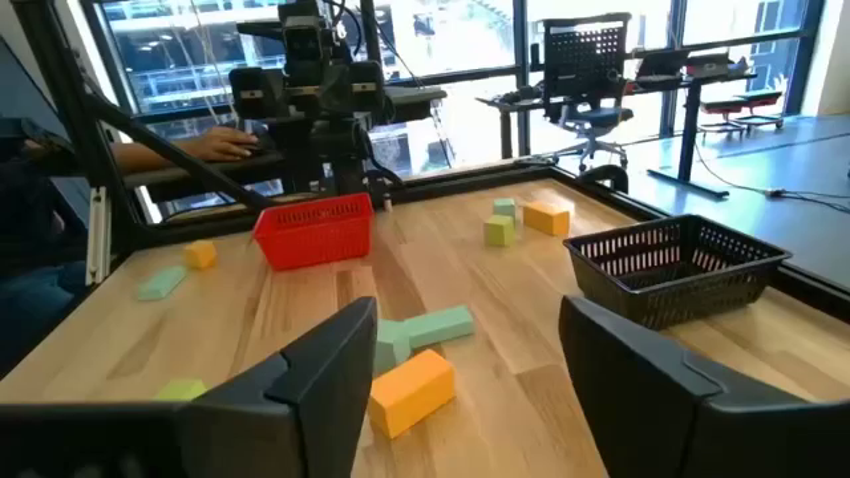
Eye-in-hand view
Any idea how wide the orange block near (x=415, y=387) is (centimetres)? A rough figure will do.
4 cm

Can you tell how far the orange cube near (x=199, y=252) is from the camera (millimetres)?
585 mm

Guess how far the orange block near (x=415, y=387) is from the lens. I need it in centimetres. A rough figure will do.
30 cm

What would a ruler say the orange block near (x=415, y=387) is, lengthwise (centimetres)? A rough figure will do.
7 cm

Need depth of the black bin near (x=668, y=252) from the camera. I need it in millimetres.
459 mm

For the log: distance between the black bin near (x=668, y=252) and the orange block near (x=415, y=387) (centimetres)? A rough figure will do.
32 cm

